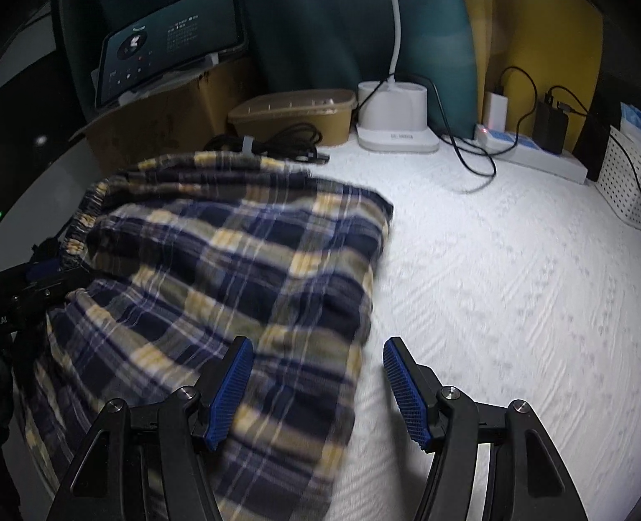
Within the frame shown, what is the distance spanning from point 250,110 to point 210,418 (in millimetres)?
333

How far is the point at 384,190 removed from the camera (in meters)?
0.23

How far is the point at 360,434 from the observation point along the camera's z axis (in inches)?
3.98

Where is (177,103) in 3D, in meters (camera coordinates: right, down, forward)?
(-0.175, -0.197, 0.240)

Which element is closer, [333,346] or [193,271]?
[333,346]

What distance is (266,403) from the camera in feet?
0.31

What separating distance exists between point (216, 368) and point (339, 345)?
0.166 ft

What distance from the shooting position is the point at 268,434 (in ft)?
0.28

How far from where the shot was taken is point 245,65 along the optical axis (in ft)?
0.94

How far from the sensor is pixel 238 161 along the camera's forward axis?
0.16 meters

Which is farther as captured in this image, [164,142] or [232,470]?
[164,142]

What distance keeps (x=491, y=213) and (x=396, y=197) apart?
0.304 ft

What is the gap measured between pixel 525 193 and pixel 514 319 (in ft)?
0.57

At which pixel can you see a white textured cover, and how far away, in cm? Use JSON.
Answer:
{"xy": [508, 283], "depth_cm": 14.6}

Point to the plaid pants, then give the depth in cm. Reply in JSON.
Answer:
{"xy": [236, 262], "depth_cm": 13.1}

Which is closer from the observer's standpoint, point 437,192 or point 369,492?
point 369,492

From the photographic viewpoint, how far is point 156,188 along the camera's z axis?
0.527ft

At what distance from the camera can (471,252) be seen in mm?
167

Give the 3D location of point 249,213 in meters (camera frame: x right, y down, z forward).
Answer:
(-0.043, -0.029, 0.152)
